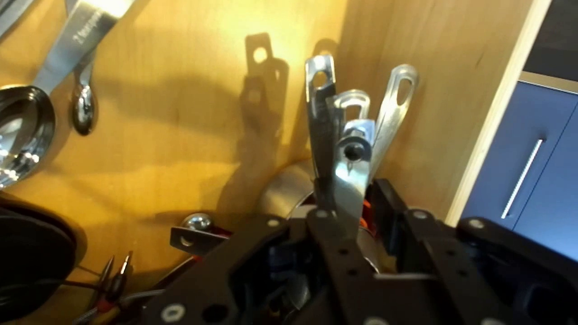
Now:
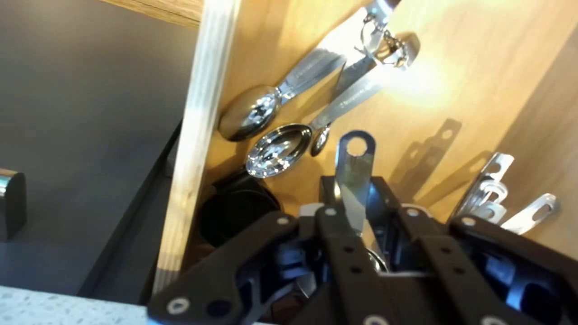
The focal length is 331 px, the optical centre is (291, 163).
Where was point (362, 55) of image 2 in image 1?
out of view
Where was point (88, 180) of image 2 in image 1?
out of view
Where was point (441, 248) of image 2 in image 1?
on the gripper
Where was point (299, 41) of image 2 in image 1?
out of view
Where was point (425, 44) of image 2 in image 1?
out of view
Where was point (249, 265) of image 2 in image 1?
on the gripper
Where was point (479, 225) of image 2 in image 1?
on the gripper
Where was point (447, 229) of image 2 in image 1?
on the gripper
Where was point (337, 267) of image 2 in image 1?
on the gripper
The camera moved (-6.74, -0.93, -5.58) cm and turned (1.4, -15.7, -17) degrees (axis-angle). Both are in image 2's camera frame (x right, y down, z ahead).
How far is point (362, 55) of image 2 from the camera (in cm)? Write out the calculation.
Same point in image 1: out of view, so can't triangulate
Estimated depth ≈ 21.2 cm
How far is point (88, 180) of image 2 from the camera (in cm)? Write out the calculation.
Same point in image 1: out of view, so can't triangulate
Estimated depth ≈ 21.9 cm
